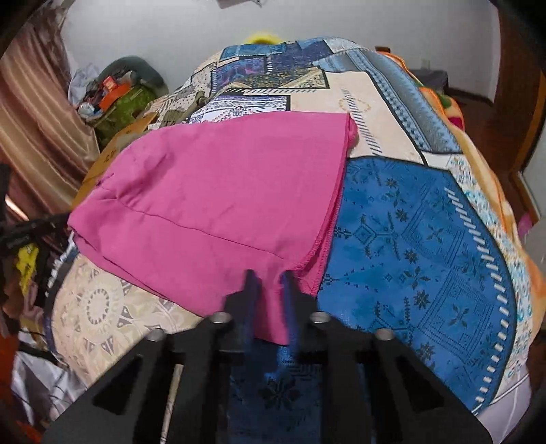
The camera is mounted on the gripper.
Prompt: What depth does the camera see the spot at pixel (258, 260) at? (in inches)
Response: 4.9 inches

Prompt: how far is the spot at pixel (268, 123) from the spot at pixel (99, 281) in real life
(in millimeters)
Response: 233 millimeters

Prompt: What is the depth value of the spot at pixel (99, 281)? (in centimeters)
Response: 12.5 centimeters

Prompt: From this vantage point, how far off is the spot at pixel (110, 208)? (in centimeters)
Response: 15.8 centimeters

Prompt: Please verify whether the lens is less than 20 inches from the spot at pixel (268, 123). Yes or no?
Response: Yes

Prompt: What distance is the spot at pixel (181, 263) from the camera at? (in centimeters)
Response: 12.5 centimeters

